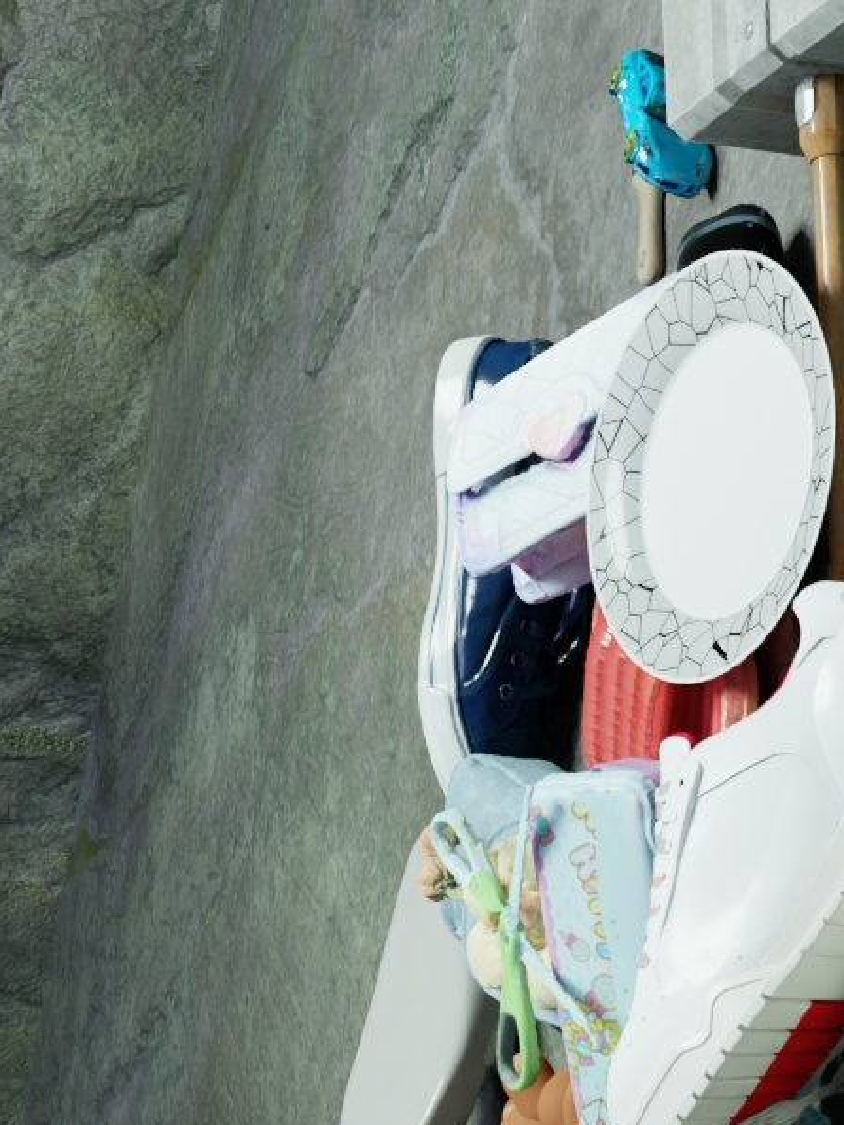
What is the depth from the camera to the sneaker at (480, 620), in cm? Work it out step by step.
Edges: (521, 339), (495, 754)
Actual size across the view ~ 24.3 cm
Apparent size = sqrt((521 - 495)**2 + (754 - 339)**2) = 416 px
Focal length ~ 1740 px
Depth = focal length * actual size / apparent size = 1740 * 24.3 / 416 = 101.6 cm
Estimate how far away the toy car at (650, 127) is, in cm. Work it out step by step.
Edges: (622, 55), (700, 194)
Actual size across the view ~ 8.8 cm
Apparent size = sqrt((700 - 622)**2 + (194 - 55)**2) = 159 px
Depth = focal length * actual size / apparent size = 1740 * 8.8 / 159 = 96.3 cm
